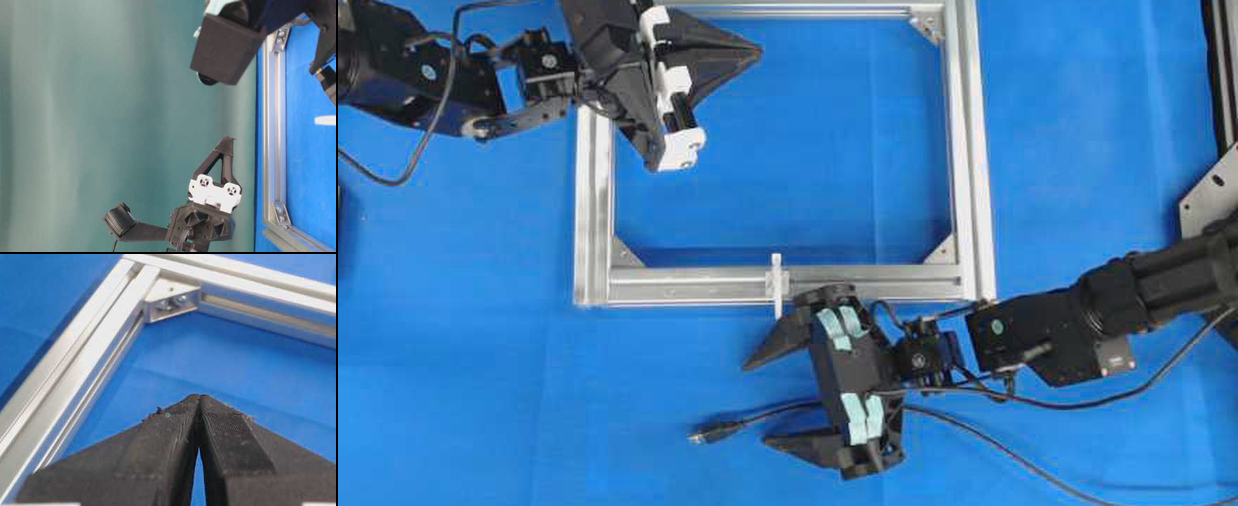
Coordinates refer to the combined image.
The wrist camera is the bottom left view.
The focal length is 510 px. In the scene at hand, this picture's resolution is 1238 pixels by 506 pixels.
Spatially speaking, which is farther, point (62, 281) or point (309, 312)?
point (62, 281)

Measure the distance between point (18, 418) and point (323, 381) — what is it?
0.591ft

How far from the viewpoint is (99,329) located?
0.309 meters

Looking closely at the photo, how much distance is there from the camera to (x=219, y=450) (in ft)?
0.317

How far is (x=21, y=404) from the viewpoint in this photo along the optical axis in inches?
10.23

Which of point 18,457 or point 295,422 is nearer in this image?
point 18,457

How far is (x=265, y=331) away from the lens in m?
0.345

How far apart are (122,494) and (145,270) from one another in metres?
0.295

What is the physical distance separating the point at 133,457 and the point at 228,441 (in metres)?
0.021

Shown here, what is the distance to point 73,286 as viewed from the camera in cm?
37.6

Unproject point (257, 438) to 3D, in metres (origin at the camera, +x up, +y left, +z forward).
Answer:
(-0.012, -0.018, 0.103)

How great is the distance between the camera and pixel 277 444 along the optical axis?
0.099 m

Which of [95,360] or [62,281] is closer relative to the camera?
[95,360]

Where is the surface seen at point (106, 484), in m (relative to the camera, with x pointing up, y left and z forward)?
(-0.016, 0.009, 0.077)

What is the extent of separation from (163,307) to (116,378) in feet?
0.214

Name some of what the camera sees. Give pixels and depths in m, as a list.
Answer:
- corner bracket (172, 301): 0.346 m

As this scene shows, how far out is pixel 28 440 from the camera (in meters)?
0.246

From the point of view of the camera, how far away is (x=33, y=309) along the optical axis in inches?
14.03
